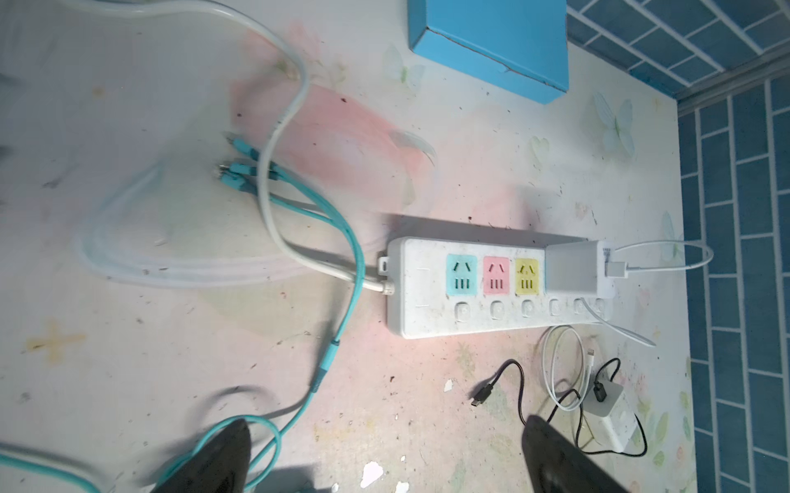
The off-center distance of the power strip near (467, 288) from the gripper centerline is 7.2 centimetres right.
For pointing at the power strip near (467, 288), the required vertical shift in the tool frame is down.
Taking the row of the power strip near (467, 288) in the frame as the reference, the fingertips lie below it.
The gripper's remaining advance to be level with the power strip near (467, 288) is 14.5 centimetres.
